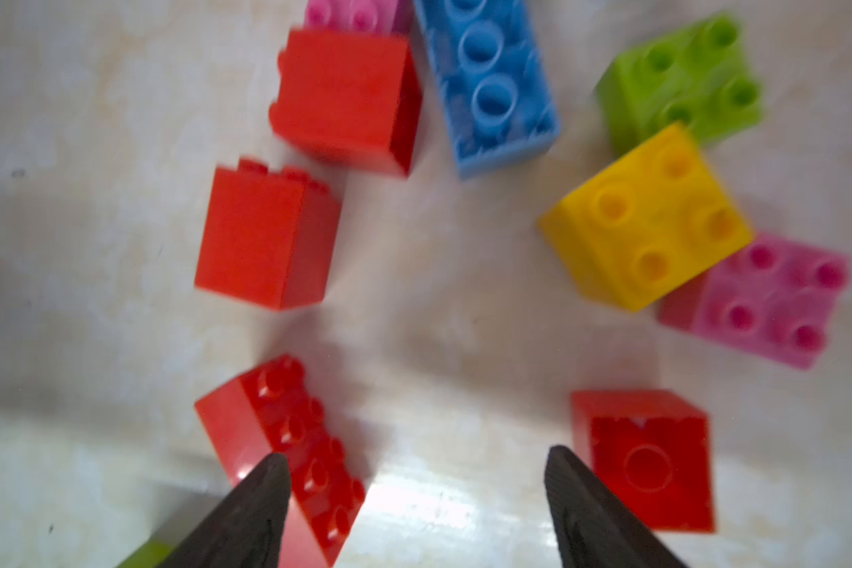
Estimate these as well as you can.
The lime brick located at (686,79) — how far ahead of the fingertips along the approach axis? The forward distance from the fingertips along the tool axis to the lime brick located at (686,79) is 49 millimeters.
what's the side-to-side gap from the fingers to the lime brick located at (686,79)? Seen from the wrist camera, the lime brick located at (686,79) is offset from the fingertips by 77 millimeters right.
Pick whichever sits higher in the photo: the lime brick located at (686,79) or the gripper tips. The lime brick located at (686,79) is higher in the photo.
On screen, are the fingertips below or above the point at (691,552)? The fingertips appear above the point at (691,552) in the image.
